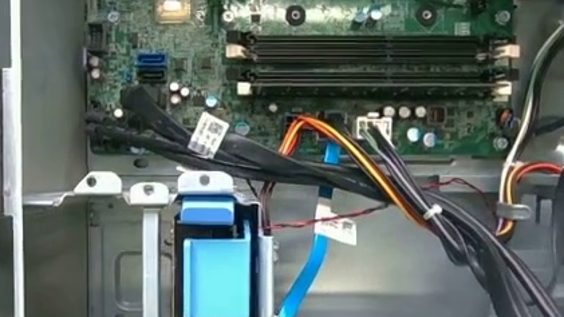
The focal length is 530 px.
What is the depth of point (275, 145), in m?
0.306
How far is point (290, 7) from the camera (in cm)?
30.3
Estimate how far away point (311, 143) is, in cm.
29.0
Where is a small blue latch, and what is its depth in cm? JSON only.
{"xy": [217, 264], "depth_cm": 17.0}
